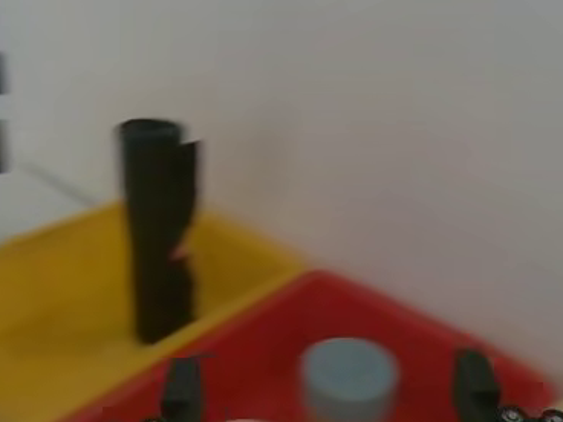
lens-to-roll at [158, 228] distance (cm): 39.2
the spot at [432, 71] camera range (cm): 34.8
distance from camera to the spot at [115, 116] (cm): 57.1
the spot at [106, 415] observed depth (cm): 30.1
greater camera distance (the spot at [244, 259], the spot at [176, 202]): spot at [244, 259]
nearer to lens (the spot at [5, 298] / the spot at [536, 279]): spot at [536, 279]
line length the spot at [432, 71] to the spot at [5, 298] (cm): 35.3
